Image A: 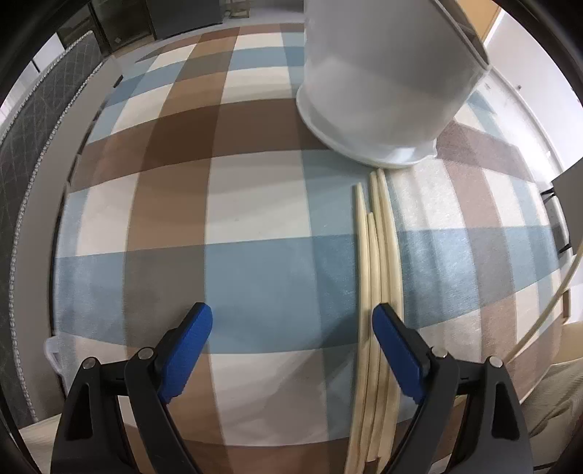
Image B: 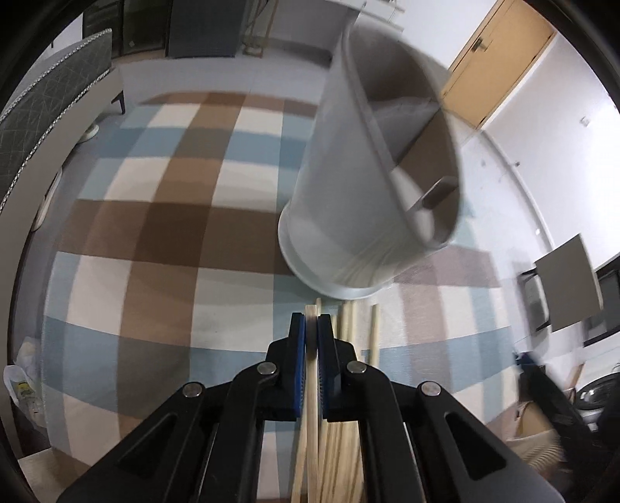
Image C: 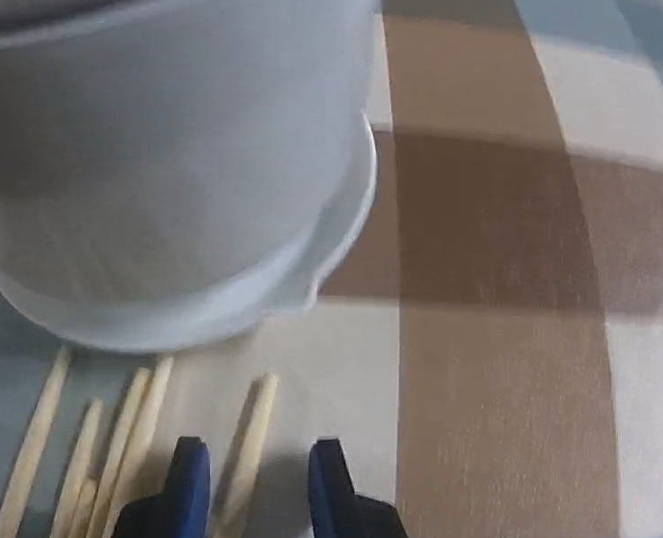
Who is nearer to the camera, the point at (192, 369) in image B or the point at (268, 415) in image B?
point at (268, 415) in image B

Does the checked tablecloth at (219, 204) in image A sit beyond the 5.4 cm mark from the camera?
yes

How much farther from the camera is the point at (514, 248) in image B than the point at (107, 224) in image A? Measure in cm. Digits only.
96.2

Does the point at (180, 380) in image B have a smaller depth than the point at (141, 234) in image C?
no

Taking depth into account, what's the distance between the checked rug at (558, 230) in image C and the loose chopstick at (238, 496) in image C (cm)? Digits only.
11.8

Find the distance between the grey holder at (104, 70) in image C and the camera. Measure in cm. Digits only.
5.3

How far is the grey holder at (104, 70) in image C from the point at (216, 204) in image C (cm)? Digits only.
3.6

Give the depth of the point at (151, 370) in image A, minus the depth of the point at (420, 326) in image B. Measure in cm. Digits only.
-17.8

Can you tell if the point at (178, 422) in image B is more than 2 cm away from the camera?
yes

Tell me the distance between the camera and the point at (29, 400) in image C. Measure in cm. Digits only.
12.5

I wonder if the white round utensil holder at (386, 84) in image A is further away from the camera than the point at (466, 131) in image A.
no

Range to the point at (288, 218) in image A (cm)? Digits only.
13.0

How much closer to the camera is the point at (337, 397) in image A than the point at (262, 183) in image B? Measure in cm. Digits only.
15.2

